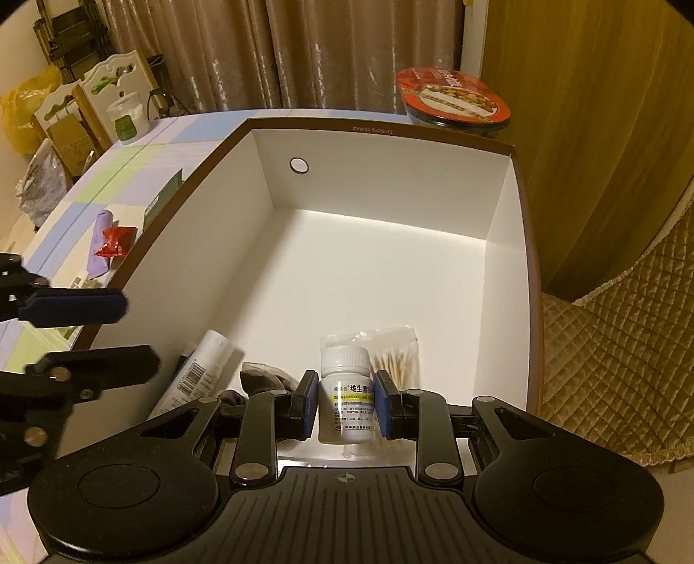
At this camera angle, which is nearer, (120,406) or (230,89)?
(120,406)

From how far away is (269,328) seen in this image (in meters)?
0.28

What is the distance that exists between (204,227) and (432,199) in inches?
8.32

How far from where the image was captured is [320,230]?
1.116ft

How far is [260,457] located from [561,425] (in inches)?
25.85

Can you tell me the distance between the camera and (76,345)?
0.481 ft

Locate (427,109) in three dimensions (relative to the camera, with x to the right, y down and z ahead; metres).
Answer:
(0.091, -0.214, 0.310)

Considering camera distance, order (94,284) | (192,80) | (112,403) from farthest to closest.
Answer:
(192,80) → (94,284) → (112,403)

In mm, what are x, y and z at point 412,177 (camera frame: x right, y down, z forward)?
(61, -114, 281)

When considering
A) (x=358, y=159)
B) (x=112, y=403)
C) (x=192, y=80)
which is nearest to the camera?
(x=112, y=403)

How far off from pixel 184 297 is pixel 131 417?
0.11m

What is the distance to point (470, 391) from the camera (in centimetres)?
23.5

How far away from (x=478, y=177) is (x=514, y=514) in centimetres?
27.6

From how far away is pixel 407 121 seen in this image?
0.46 metres

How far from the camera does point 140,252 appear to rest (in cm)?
19.2

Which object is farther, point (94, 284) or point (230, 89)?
point (230, 89)

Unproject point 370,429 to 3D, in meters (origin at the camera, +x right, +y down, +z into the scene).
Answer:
(0.010, 0.054, 0.129)

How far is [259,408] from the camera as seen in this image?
8.7cm

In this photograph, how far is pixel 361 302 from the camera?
0.29 m

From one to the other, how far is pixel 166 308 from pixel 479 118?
362 mm

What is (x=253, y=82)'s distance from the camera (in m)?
1.30

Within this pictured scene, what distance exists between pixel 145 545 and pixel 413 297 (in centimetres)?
27.4

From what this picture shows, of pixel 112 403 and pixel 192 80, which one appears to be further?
pixel 192 80
